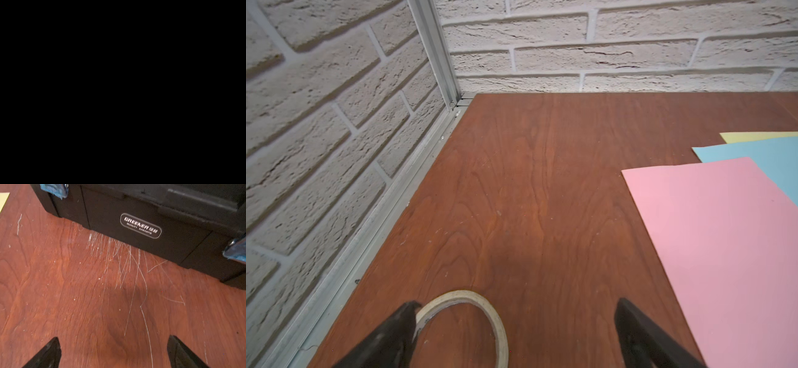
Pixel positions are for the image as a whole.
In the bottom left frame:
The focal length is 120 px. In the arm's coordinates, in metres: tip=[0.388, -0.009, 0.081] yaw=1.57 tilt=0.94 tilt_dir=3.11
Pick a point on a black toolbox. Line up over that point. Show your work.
Black toolbox: pixel (136, 204)
Where the gripper would land: (112, 342)
Error right in the picture ≈ 0.021 m
Error up in the picture ≈ 0.132 m
Picture right, in the arm's axes = (cos(yaw), sin(yaw)) = (cos(1.57), sin(1.57)) = (0.001, 1.000)
Picture up, in the arm's axes = (-sin(yaw), cos(yaw)) = (-1.000, 0.001)
Move = error right * picture right + error up * picture up = 0.021 * (0.001, 1.000) + 0.132 * (-1.000, 0.001) = (-0.132, 0.021) m
New position = tip + move = (0.388, -0.009) + (-0.132, 0.021) = (0.256, 0.012) m
Distance to move = sqrt((-0.132)^2 + 0.021^2) = 0.134 m
Lined up already (within 0.02 m)? 0.134 >= 0.02, so no
